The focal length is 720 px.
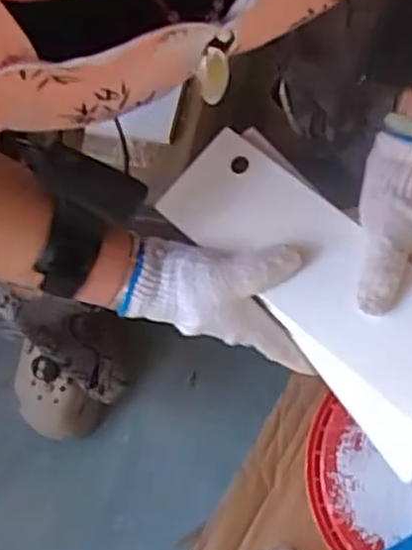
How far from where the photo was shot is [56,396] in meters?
0.908

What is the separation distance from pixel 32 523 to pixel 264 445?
0.337m

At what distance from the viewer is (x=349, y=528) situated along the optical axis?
721mm

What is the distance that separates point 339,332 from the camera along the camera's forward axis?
1.593ft

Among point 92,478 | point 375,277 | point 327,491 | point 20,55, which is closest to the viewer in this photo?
point 20,55

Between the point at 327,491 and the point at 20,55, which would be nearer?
the point at 20,55

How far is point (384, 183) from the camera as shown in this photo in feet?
1.543

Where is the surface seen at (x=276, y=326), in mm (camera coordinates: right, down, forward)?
(52, 38, 526)

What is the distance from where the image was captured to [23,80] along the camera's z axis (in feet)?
1.087

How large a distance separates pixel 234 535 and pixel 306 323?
35.5 cm

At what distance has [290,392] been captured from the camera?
31.23 inches

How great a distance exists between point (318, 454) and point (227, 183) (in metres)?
0.357

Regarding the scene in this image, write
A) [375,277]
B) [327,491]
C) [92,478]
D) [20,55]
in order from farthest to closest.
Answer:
[92,478], [327,491], [375,277], [20,55]

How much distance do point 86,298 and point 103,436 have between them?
1.585 ft

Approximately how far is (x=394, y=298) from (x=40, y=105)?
255mm

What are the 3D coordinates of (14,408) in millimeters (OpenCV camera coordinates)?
(-256, 179, 966)

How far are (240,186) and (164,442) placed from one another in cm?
51.7

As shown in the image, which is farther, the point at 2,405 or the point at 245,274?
the point at 2,405

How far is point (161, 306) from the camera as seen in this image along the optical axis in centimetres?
50.8

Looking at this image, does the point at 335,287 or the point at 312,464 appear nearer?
the point at 335,287

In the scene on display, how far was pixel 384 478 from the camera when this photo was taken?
0.732 meters

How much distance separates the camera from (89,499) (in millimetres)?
918

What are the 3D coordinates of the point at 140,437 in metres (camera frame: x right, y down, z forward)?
(-0.087, 0.216, 0.948)
